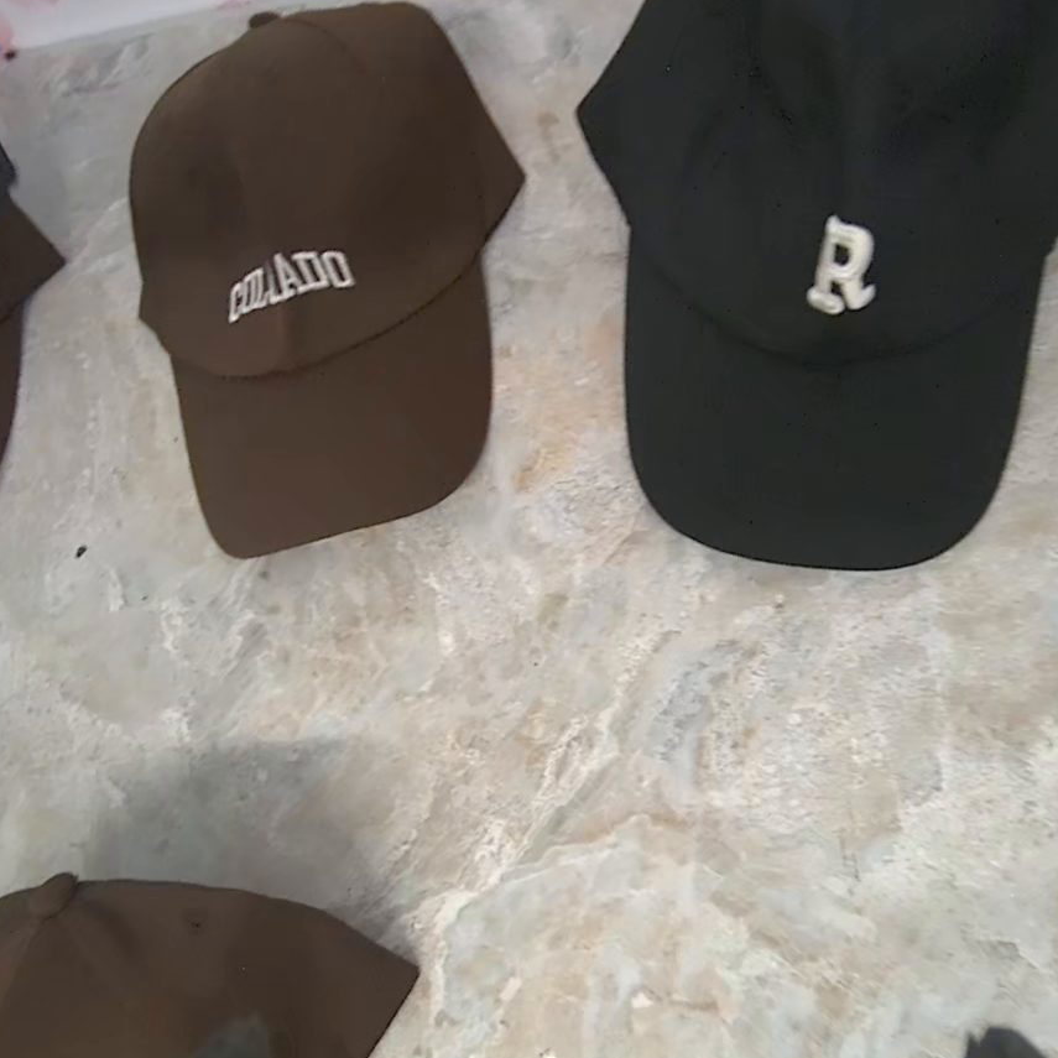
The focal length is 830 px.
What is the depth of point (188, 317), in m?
0.407
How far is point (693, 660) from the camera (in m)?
0.362
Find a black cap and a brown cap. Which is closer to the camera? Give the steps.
Black cap: at (844, 109), depth ≈ 28.4 cm
Brown cap: at (324, 171), depth ≈ 38.6 cm
Depths: 28.4 < 38.6
Closer: black cap
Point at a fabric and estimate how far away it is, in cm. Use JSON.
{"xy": [100, 975], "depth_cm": 27.3}
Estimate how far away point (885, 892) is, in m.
0.329
